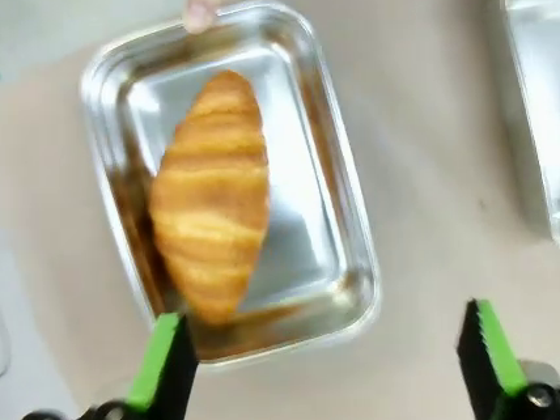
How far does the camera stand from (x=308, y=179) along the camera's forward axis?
0.29 m

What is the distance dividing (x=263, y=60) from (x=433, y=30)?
0.367ft

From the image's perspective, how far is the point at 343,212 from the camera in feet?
0.93

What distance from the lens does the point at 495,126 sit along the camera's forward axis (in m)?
0.29

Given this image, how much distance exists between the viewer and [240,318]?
29.9 cm

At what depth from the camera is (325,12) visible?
277 mm

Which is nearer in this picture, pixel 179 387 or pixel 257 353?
pixel 179 387

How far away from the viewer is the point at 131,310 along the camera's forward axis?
30.6cm

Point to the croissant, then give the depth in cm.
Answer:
(210,191), 24.7 cm

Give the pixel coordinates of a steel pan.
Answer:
[323, 168]

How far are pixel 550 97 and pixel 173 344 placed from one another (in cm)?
29.5

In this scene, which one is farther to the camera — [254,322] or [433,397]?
[433,397]

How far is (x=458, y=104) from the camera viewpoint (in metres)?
0.29

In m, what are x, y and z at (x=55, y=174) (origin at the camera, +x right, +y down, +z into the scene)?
(-0.149, -0.023, 0.291)

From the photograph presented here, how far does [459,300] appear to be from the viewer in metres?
0.31

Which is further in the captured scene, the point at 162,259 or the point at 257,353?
the point at 162,259

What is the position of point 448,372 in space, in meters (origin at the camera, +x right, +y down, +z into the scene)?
(0.122, 0.119, 0.319)

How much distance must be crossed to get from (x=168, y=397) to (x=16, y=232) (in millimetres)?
242

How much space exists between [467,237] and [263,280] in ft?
0.46
